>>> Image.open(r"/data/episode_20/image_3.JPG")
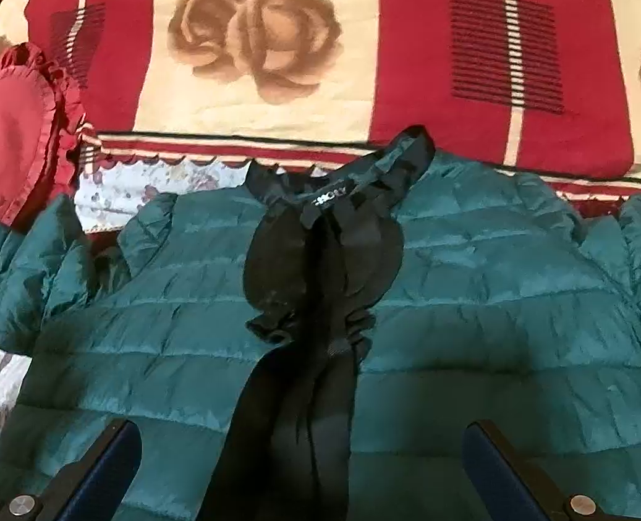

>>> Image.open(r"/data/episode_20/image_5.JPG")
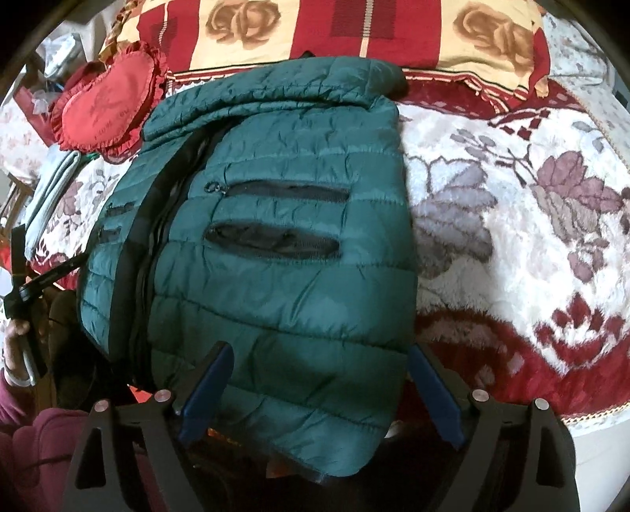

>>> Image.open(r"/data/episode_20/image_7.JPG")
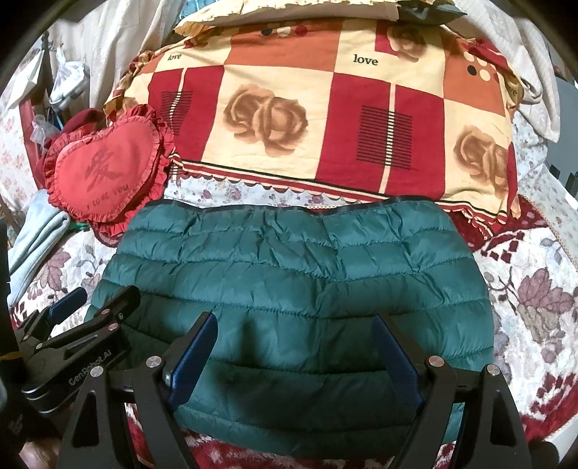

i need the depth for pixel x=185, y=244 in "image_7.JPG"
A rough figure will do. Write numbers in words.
nine inches
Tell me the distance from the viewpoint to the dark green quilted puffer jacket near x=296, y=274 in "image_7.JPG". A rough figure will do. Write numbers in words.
seven inches
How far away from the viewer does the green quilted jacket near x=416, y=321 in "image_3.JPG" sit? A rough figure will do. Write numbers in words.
eight inches
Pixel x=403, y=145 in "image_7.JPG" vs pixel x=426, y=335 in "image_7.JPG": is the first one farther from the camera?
yes
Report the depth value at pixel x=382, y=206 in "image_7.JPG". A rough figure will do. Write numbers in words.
nine inches
